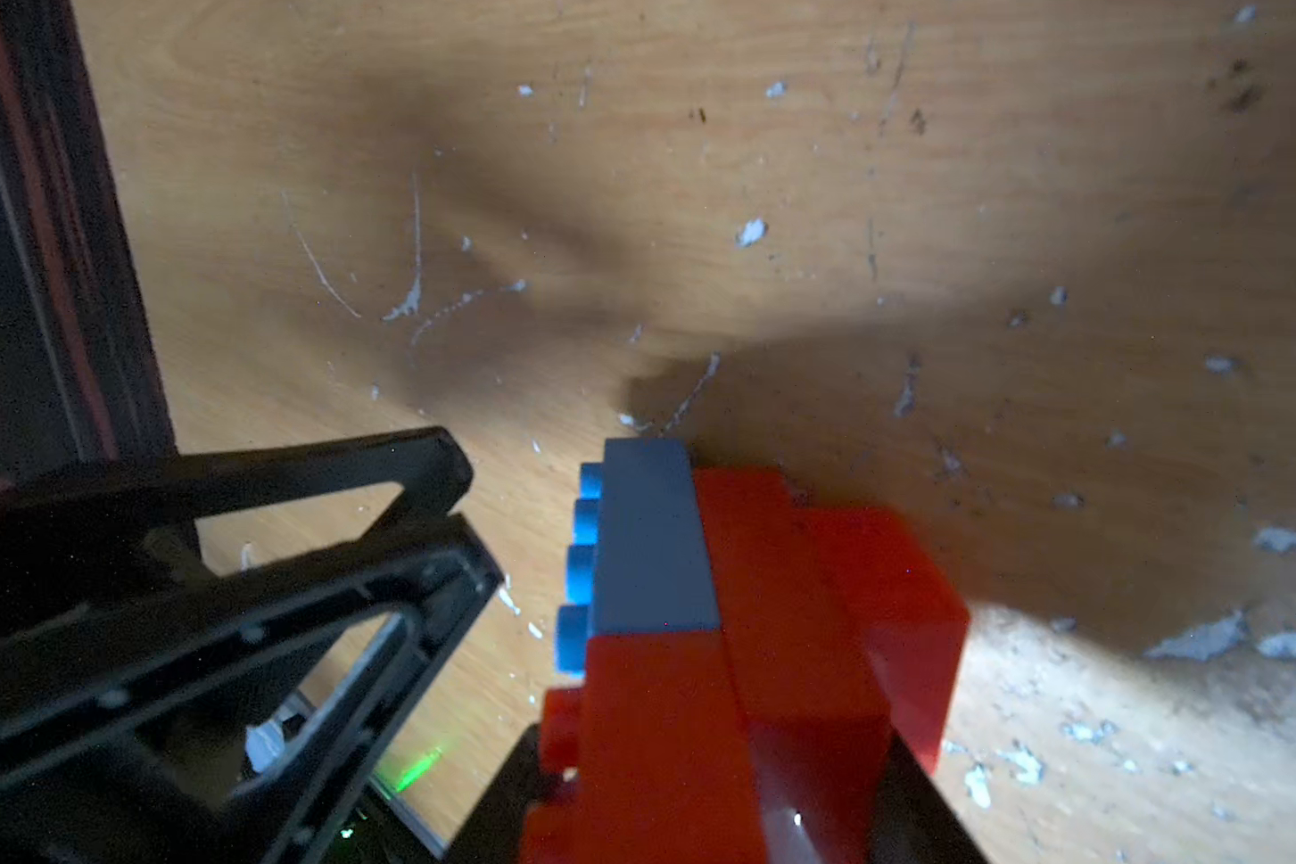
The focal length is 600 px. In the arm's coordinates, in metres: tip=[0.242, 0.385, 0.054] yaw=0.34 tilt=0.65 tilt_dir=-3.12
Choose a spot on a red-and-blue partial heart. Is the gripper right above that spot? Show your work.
Red-and-blue partial heart: at (712, 650)
Going straight down, the gripper lands at: (814, 606)
Offset right in the image ≈ 0.007 m, ignoring height (the point only appears left of the landing spot because of the viewpoint)
Offset up in the image ≈ 0.023 m, ignoring height (the point only appears below the landing spot because of the viewpoint)
Image right, in the arm's axes = (cos(yaw), sin(yaw)) = (cos(0.34), sin(0.34)) = (0.943, 0.333)
Image up, in the arm's axes = (-sin(yaw), cos(yaw)) = (-0.333, 0.943)
Move = offset right · image right + offset up · image up = 0.007 · (0.943, 0.333) + 0.023 · (-0.333, 0.943) = (-0.001, 0.024) m
New position = tip + move = (0.242, 0.385) + (-0.001, 0.024) = (0.241, 0.409) m
Distance to move = √((-0.001)² + 0.024²) = 0.024 m
Lined up (within 0.02 m)? 0.024 ≥ 0.02, so no
